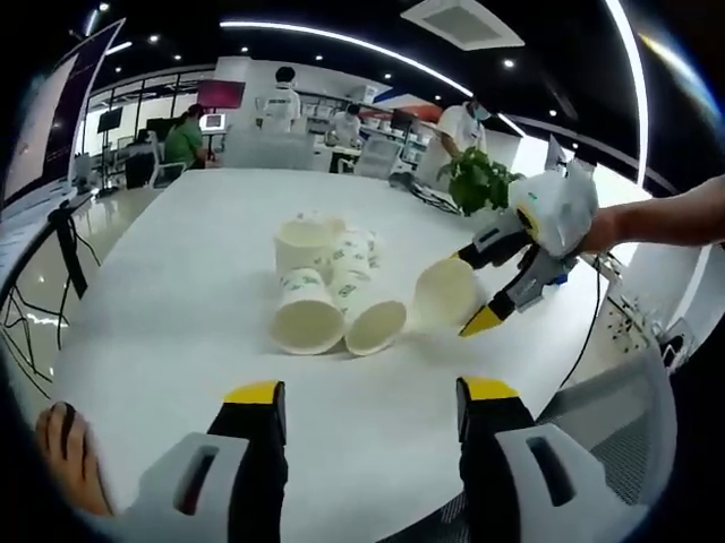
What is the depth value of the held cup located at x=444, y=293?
9.3 in
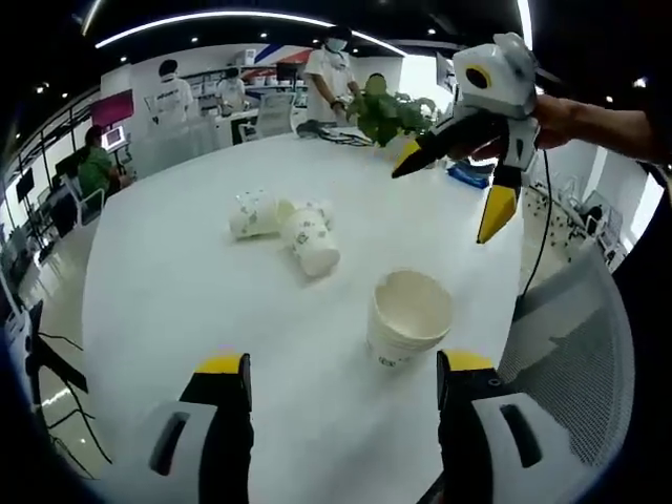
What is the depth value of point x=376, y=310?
6.6 in
